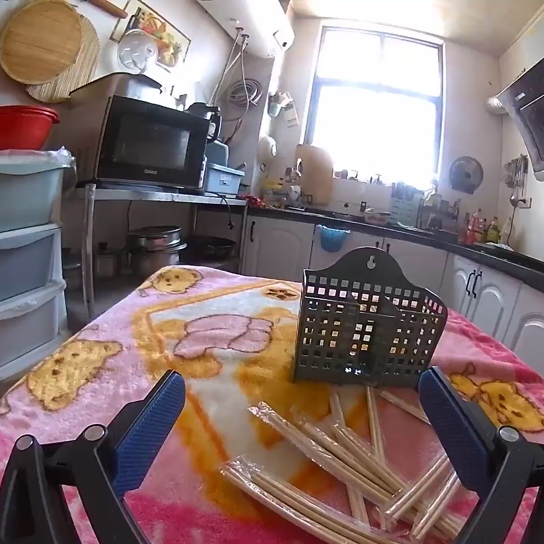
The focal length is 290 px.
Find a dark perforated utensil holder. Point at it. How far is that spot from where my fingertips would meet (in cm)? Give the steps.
Where the fingertips would meet: at (297, 371), depth ≈ 13.1 cm
Dark perforated utensil holder: at (372, 328), depth ≈ 33.3 cm
Forward = object depth - fingertip depth = 33.3 - 13.1 = 20.2 cm
Right of the fingertips ≈ 8.9 cm
Down from the fingertips ≈ 0.3 cm
Straight-line distance = sqrt(forward^2 + right^2 + down^2) = sqrt(20.2^2 + 8.9^2 + 0.3^2) = 22.1 cm
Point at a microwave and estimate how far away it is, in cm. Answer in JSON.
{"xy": [121, 139], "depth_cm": 61.2}
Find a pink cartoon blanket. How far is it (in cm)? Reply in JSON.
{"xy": [222, 328], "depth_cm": 43.9}
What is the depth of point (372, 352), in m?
0.329
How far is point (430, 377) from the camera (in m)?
0.099
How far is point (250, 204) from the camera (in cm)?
165.3
